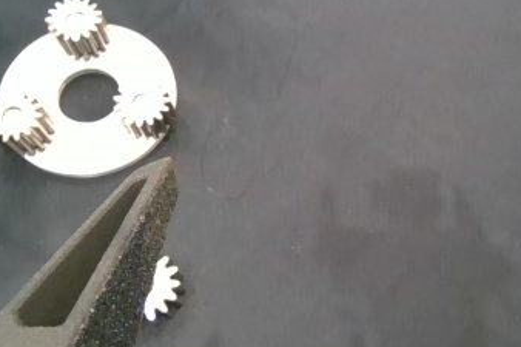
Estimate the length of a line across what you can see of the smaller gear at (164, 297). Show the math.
True size ≈ 3.5 cm
Edge pixels: (159, 316), (173, 266)
Size in pixels = √((173 - 159)² + (316 - 266)²) = 52 px
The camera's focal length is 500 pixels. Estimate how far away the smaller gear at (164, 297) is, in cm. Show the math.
Distance = focal length × true size / size in pixels = 500 × 3.5 / 52 = 33.7 cm
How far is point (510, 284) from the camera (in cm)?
40.0
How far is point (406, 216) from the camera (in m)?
0.409
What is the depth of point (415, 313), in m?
0.384
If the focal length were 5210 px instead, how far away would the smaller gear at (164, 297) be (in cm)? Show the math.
Distance = focal length × true size / size in pixels = 5210 × 3.5 / 52 = 350.7 cm
